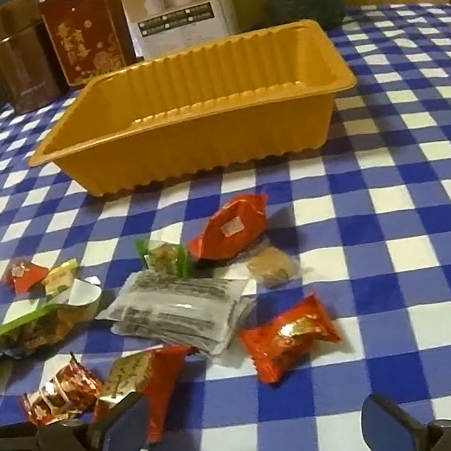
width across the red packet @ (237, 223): 2.9cm.
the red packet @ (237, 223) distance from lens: 27.7cm.
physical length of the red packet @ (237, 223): 5.6cm.
